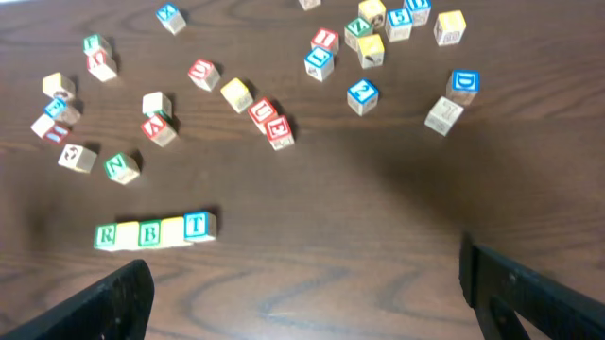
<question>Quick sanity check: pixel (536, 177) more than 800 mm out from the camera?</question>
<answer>no</answer>
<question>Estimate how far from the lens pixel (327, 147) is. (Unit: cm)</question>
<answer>Maybe 41.2 cm.</answer>
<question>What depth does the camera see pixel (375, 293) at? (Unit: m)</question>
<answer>It's about 0.343 m away.</answer>
